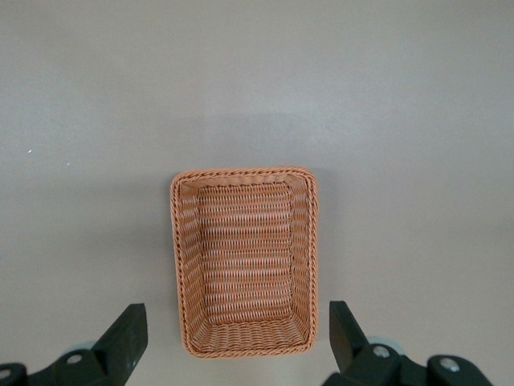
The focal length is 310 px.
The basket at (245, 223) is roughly 24 cm across.
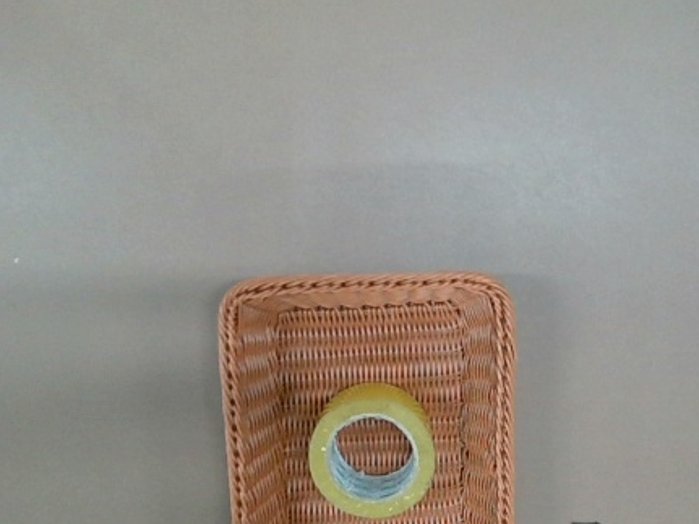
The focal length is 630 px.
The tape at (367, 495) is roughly 11 cm across.
